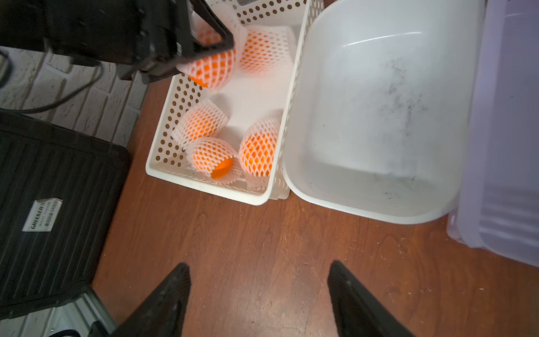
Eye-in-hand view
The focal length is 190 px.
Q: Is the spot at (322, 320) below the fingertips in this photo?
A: yes
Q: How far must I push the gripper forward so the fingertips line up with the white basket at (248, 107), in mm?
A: 298 mm
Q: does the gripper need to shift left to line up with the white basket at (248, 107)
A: yes
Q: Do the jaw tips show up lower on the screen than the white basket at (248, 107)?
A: yes
